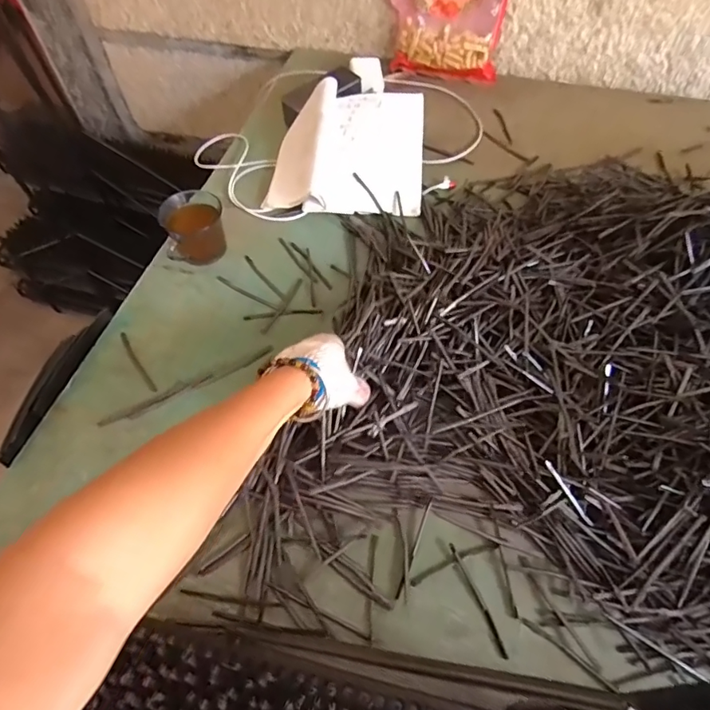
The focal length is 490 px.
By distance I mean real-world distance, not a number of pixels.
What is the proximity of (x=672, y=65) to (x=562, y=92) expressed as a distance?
17.1 cm

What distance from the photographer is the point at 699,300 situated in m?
0.473

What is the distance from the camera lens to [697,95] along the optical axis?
857 millimetres

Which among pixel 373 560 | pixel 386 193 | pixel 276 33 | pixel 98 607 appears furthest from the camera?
pixel 276 33

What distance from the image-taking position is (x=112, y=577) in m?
0.248

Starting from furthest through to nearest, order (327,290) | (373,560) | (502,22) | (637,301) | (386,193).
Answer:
(502,22), (386,193), (327,290), (637,301), (373,560)

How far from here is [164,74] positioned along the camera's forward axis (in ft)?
3.628

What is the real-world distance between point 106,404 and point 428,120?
0.632 m

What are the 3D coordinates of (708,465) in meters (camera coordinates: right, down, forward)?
(0.297, 0.093, 0.416)

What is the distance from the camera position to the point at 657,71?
84.2 centimetres

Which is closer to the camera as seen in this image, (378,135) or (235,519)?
(235,519)

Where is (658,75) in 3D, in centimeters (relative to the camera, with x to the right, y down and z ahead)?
(51.9, -47.8, 84.6)

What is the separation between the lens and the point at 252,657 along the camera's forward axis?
0.345 m

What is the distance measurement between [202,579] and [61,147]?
43.11 inches

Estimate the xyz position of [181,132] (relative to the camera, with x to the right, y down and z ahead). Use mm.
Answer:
(-424, -542, 1207)

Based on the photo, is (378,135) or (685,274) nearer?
(685,274)

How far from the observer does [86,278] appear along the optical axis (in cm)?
122.9

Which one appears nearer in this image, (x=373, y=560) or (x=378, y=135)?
(x=373, y=560)

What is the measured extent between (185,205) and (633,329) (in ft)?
1.779

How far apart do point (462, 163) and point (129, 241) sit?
3.138 ft

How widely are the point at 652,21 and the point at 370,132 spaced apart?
0.492 m

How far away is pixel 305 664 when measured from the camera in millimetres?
349

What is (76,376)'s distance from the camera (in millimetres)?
565
